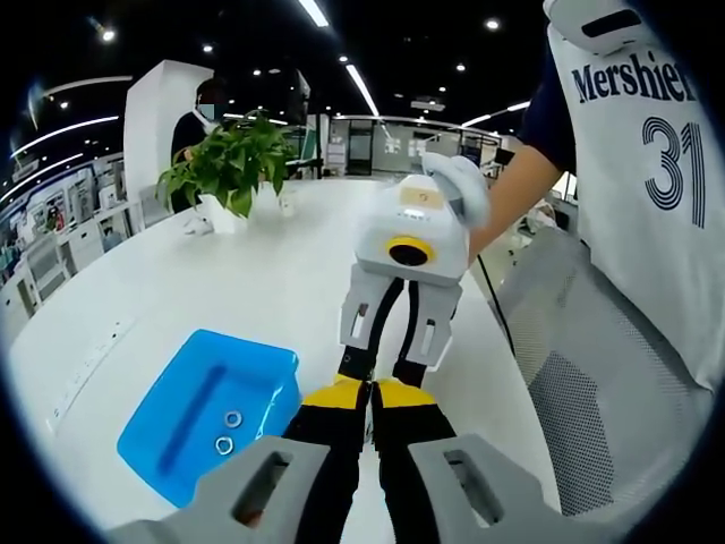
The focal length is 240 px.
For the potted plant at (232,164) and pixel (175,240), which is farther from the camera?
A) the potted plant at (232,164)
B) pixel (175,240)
B
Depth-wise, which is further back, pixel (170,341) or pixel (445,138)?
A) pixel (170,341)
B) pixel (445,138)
B
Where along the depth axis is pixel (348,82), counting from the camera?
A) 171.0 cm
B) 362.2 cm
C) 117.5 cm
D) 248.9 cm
B
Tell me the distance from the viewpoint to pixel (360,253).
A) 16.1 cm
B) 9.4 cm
A
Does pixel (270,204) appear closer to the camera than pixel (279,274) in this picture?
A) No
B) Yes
A
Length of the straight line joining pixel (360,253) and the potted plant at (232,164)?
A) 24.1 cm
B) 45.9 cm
B
